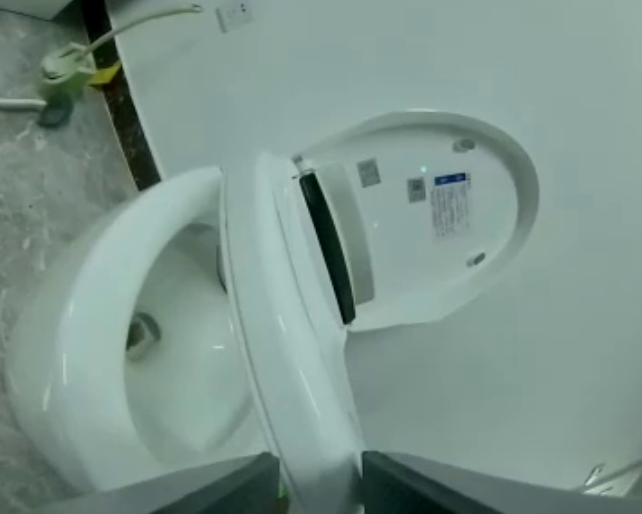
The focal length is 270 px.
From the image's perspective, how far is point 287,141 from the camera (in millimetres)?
669

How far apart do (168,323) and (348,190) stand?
16.83 inches

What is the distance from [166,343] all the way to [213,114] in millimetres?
568

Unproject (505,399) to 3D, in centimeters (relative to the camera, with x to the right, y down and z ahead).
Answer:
(69.7, 49.5, 80.1)

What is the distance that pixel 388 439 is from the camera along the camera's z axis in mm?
915

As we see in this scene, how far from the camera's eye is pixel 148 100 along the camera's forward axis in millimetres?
661

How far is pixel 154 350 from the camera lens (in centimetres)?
43.2

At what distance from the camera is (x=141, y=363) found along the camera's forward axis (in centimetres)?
41.2

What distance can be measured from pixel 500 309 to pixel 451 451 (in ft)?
2.309

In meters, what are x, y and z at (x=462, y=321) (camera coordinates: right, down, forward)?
(0.424, 0.179, 0.742)

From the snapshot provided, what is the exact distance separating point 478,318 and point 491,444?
683 millimetres

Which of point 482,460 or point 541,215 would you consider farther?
point 482,460

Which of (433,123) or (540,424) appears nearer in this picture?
(433,123)

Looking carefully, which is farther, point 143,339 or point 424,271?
point 424,271

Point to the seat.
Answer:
(282,334)

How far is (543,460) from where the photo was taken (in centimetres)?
89.1

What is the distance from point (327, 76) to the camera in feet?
2.008

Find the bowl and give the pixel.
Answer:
(85,348)

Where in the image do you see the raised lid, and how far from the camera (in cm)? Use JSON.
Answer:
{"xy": [448, 215], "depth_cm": 58.8}

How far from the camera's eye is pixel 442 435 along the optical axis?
34.75 inches
